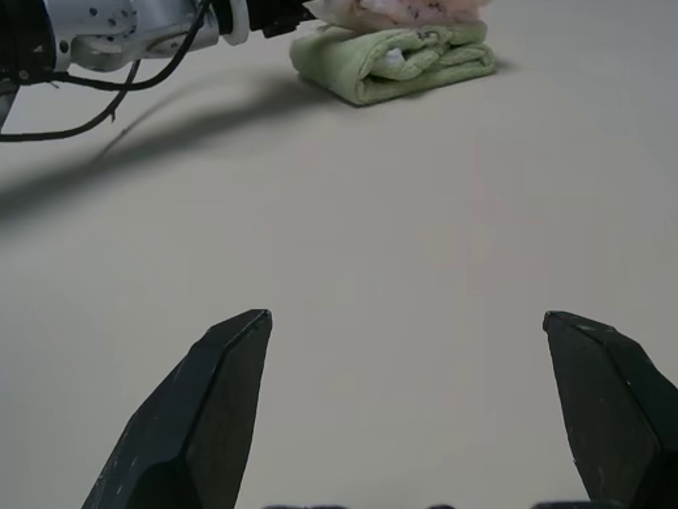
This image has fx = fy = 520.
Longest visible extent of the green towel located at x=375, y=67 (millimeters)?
roughly 198 mm
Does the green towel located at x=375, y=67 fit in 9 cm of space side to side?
yes
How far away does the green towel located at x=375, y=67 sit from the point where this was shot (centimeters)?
roughly 44.9 cm
